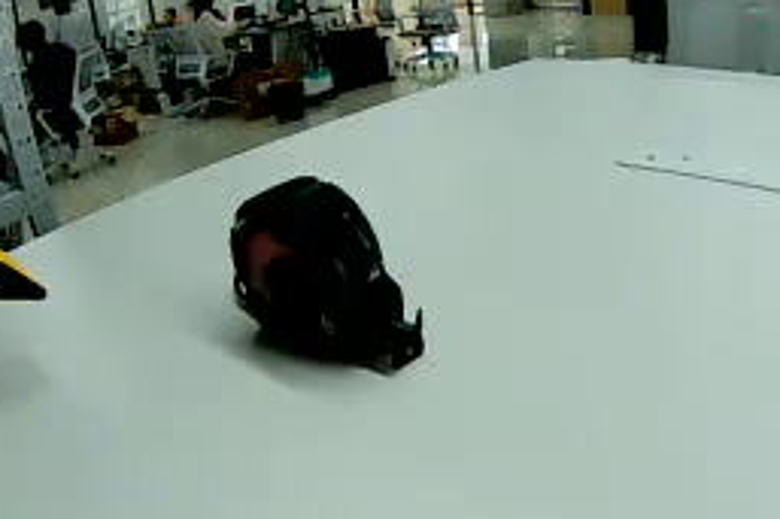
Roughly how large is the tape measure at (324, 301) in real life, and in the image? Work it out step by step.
Physical size ≈ 10.1 cm
Opposite edges: (266, 189), (358, 367)
Apparent size = √((358 - 266)² + (367 - 189)²) = 200 px
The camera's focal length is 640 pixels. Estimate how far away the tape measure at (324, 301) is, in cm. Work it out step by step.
Depth = focal length × physical size / apparent size = 640 × 10.1 / 200 = 32.3 cm
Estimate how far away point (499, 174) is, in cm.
55.9
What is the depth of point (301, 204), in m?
0.311
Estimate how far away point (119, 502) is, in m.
0.249
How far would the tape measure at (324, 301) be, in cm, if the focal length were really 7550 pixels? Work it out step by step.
Depth = focal length × physical size / apparent size = 7550 × 10.1 / 200 = 381.3 cm
